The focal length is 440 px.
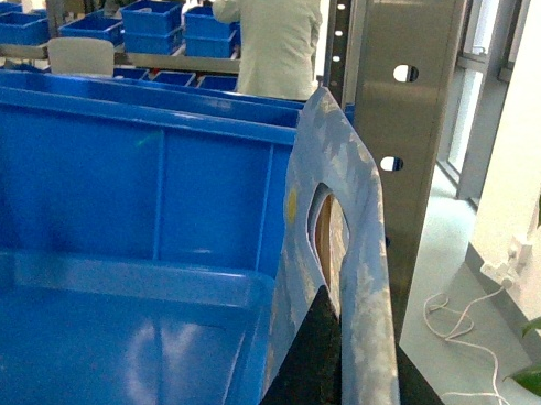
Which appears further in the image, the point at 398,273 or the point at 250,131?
the point at 250,131

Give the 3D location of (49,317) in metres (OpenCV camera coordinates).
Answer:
(-0.185, 0.096, 0.382)

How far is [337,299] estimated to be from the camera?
3.26 inches

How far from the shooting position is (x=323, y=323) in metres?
0.078

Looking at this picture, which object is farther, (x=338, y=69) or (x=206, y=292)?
(x=338, y=69)

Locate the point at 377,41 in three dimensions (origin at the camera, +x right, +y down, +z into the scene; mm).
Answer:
(55, -84, 225)

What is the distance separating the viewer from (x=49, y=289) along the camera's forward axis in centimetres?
42.3

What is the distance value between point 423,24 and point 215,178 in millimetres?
237

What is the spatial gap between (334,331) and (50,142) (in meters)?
0.398

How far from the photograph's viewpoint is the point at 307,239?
125 mm

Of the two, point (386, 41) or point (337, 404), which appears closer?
point (337, 404)

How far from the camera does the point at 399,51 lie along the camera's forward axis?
0.226 meters

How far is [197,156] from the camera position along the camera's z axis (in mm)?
403

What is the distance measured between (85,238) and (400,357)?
0.412m

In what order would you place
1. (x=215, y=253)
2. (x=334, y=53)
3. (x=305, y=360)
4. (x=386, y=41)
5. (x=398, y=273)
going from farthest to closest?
(x=334, y=53) → (x=215, y=253) → (x=398, y=273) → (x=386, y=41) → (x=305, y=360)

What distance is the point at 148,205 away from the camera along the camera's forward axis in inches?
16.47

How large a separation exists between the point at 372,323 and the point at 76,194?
401 millimetres

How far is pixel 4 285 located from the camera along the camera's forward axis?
42.3cm

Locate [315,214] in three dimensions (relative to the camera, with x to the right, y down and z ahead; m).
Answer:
(0.013, 0.003, 0.124)

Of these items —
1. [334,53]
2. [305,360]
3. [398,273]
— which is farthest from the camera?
[334,53]

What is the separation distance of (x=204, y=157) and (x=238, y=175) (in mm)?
34

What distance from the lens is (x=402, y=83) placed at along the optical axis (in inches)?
9.12
